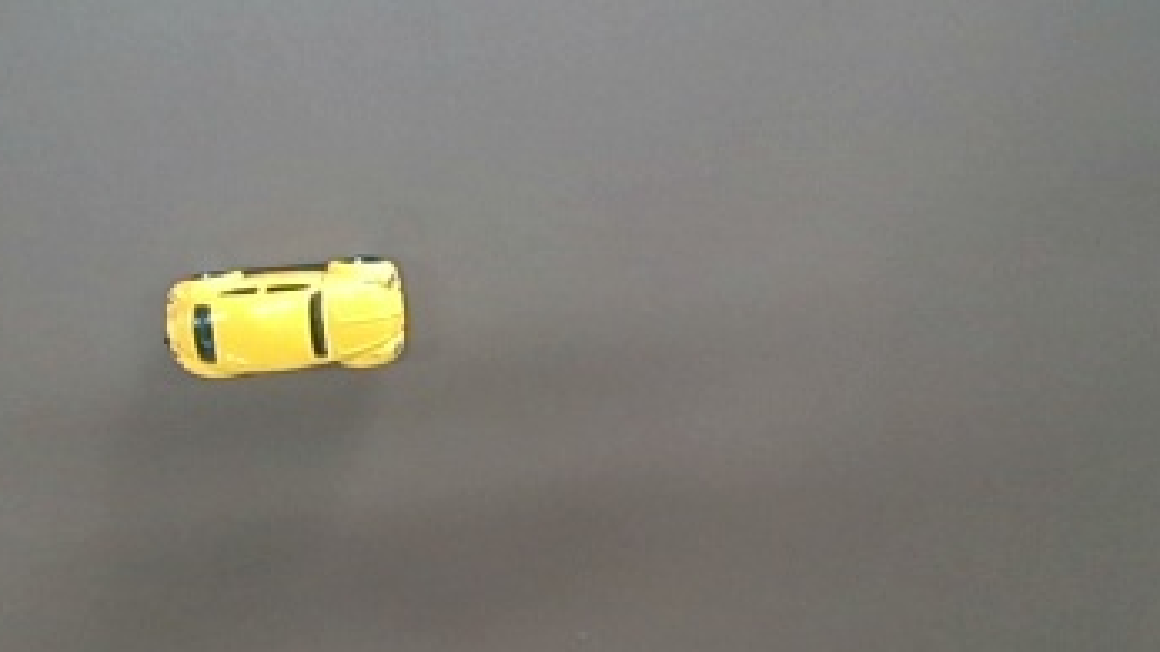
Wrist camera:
Lengthwise, the yellow beetle car comes in at around 10.5 cm.
The distance between the camera and the yellow beetle car comes out to 55.8 cm.
Edge to edge, the yellow beetle car spans 4.4 cm.
